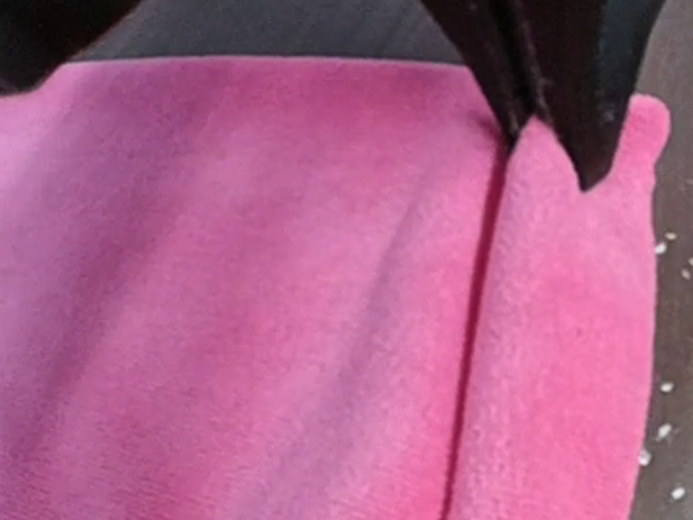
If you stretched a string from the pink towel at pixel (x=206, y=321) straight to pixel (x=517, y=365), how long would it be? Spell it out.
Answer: seven centimetres
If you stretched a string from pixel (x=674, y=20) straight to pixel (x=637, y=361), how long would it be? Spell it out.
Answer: fourteen centimetres
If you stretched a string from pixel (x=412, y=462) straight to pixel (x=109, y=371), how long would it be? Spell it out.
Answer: seven centimetres
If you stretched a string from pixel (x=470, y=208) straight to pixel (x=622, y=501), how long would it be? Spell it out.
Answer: six centimetres
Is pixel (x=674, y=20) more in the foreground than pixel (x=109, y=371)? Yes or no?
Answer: no
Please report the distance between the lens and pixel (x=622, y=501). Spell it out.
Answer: ten centimetres
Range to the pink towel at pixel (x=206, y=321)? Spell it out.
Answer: fourteen centimetres
